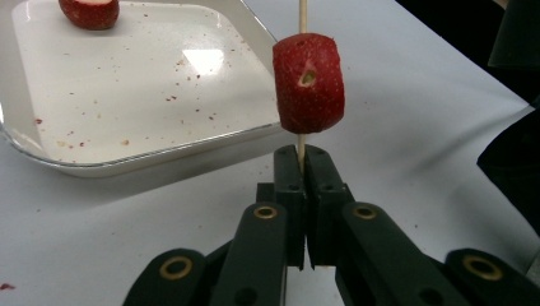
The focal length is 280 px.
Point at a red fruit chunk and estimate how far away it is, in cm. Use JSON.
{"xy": [310, 91], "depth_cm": 7.9}
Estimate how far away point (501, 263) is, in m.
0.055
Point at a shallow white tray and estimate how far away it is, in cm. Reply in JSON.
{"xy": [135, 94], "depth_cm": 14.5}
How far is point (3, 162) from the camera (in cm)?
10.8
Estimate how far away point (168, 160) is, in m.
0.124
